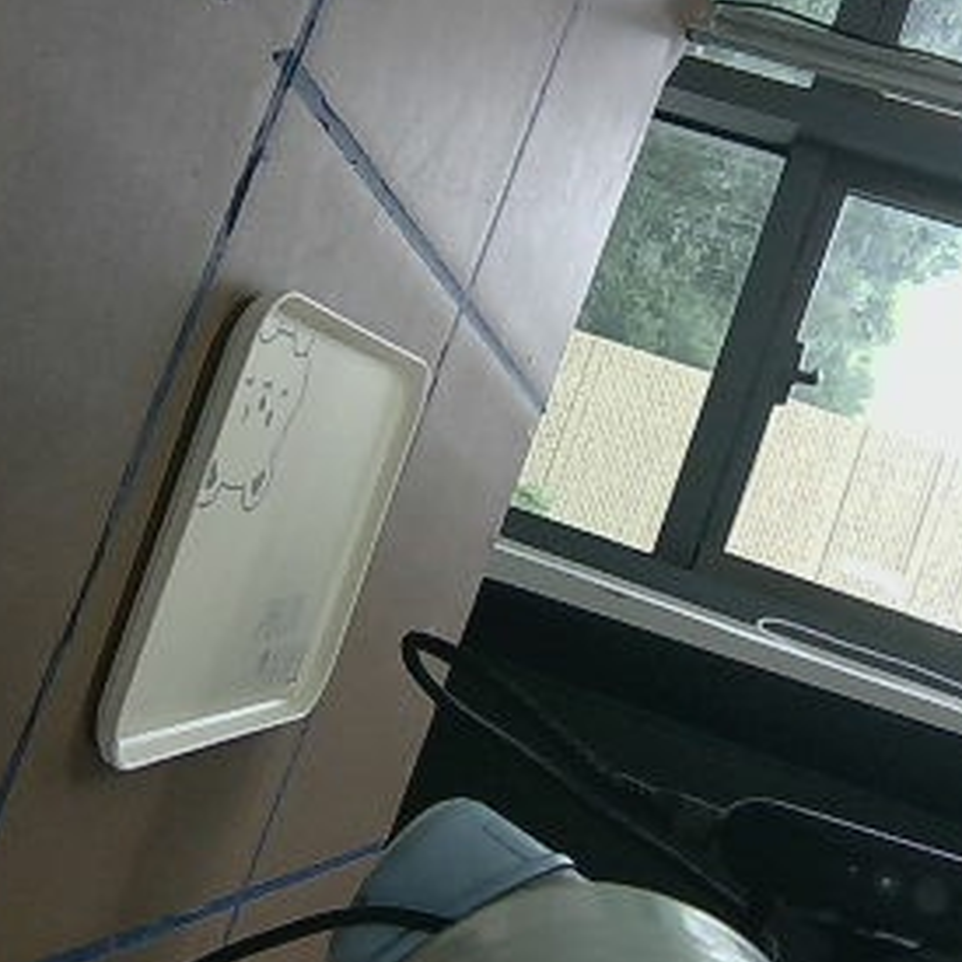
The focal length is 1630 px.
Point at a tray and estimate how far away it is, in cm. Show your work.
Position in the image: (313, 411)
Endpoints: (192, 750), (344, 321)
Size in pixels = sqrt((344 - 192)^2 + (750 - 321)^2) = 455 px
Actual size ≈ 22.3 cm
Distance from the camera = focal length * actual size / size in pixels = 1630 * 22.3 / 455 = 79.9 cm
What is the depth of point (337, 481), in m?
0.904
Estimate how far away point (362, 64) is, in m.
0.740
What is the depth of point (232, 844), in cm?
93.9
